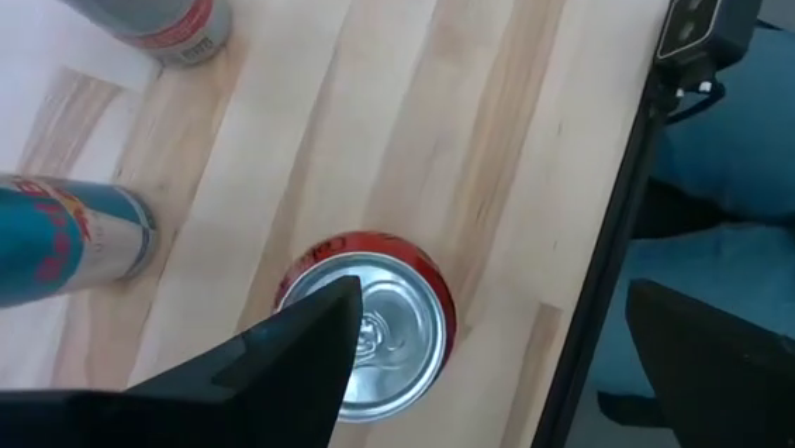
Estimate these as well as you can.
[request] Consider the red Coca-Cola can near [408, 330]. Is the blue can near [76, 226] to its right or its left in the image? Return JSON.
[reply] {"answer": "left"}
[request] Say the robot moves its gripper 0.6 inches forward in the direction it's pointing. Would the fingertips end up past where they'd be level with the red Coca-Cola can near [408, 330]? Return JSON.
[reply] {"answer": false}
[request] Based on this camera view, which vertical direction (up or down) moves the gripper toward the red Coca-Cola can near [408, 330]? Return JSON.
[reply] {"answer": "down"}
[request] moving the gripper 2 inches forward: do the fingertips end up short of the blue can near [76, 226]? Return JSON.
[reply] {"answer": true}
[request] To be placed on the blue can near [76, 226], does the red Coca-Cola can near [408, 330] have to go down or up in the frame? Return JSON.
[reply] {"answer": "up"}
